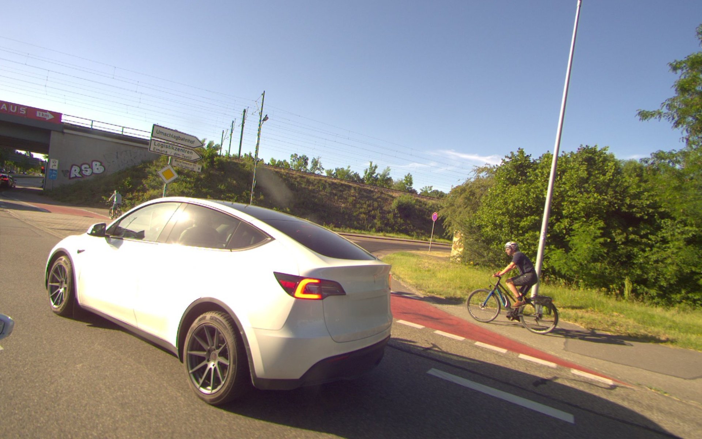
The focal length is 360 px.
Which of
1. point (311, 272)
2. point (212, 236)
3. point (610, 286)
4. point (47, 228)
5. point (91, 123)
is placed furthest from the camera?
point (91, 123)

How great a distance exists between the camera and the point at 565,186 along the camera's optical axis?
45.5 ft

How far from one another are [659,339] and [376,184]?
5732 centimetres

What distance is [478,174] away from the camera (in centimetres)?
1698

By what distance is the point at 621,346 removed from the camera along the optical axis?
7.07 m

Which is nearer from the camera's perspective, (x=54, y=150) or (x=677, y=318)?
(x=677, y=318)

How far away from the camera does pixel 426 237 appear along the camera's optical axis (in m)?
45.9

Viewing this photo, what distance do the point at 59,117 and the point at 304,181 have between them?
24681 millimetres

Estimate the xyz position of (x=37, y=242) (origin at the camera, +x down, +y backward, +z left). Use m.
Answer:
(0.37, -10.36, 9.04)

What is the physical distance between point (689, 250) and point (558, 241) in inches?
149

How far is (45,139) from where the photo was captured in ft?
118

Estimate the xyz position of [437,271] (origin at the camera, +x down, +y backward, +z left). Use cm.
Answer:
(178, -1573, -369)

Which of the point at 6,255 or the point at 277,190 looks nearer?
the point at 6,255

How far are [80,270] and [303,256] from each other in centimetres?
303

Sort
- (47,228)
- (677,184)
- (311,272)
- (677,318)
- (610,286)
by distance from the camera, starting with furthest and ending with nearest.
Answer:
(47,228) > (677,184) > (610,286) > (677,318) > (311,272)

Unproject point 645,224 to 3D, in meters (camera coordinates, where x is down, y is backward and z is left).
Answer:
(-0.19, -13.54, -11.01)

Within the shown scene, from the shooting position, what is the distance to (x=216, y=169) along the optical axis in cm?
3818

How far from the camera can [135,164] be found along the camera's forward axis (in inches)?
1494

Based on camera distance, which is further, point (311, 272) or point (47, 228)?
point (47, 228)

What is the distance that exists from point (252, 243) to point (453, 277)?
11765mm

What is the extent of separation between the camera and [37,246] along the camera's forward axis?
9612mm

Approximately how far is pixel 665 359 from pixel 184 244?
8129 mm

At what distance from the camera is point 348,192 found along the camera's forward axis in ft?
156
